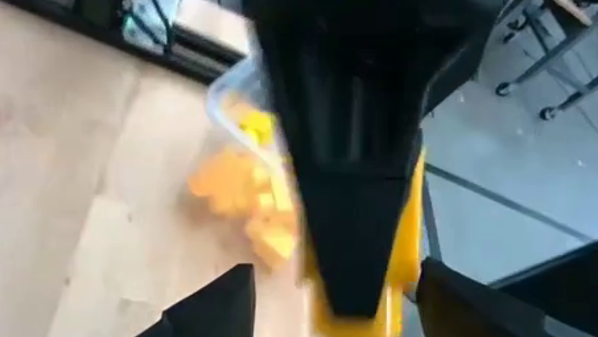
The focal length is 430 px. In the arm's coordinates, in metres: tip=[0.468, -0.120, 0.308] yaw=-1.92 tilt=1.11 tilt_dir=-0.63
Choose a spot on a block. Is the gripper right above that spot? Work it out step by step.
Block: pixel (362, 333)
Spot straight below the gripper: (335, 276)
Offset right in the picture ≈ 0.010 m
Offset up in the picture ≈ -0.012 m
Picture right, in the arm's axes = (cos(yaw), sin(yaw)) = (cos(-1.92), sin(-1.92)) = (-0.342, -0.940)
Picture up, in the arm's axes = (-sin(yaw), cos(yaw)) = (0.940, -0.342)
Move = offset right × picture right + offset up × picture up = 0.010 × (-0.342, -0.940) + (-0.012) × (0.940, -0.342) = (-0.015, -0.005) m
Target = tip + move = (0.468, -0.120) + (-0.015, -0.005) = (0.453, -0.125) m
Distance to move = √((-0.015)² + (-0.005)²) = 0.016 m
Lined up (within 0.02 m)? 0.016 < 0.02, so yes
